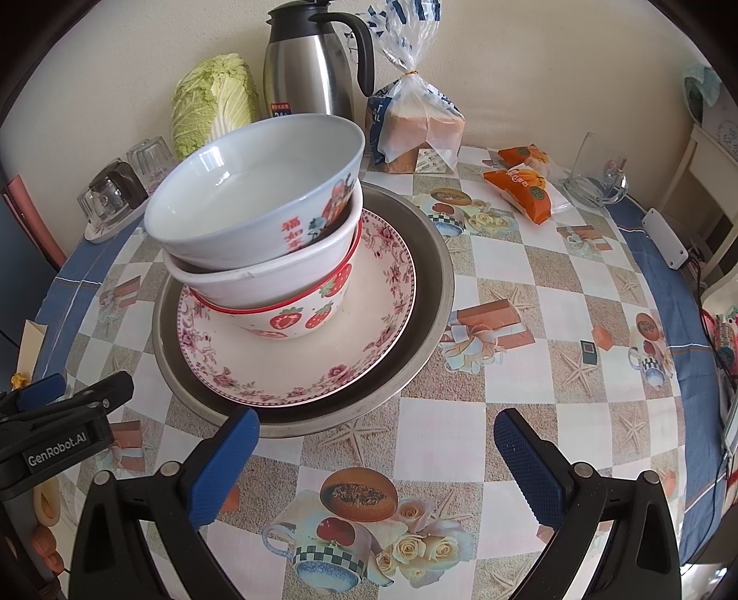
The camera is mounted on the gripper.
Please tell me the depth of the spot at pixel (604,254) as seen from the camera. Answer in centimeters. About 28.3 centimeters.
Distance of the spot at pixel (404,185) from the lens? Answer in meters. About 0.337 meters from the camera.
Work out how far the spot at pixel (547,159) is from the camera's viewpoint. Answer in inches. The spot at pixel (547,159) sits about 13.4 inches away.
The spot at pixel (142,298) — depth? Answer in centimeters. The camera is 25.8 centimeters from the spot at pixel (142,298).
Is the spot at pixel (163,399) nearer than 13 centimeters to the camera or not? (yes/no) no
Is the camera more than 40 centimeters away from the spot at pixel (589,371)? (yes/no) no
